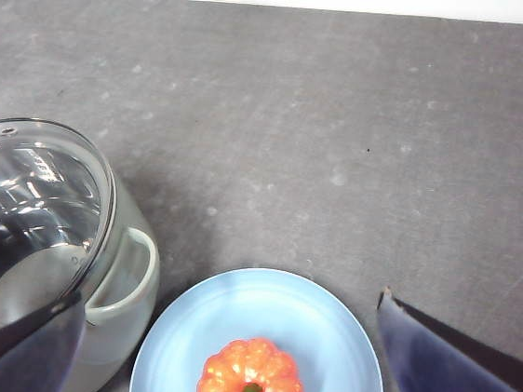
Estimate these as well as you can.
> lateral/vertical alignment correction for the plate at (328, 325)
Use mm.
84 mm to the right, then 145 mm down
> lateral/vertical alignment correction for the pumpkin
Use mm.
13 mm to the right, then 140 mm down
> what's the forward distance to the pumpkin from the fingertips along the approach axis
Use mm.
129 mm
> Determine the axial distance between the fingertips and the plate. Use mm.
195 mm
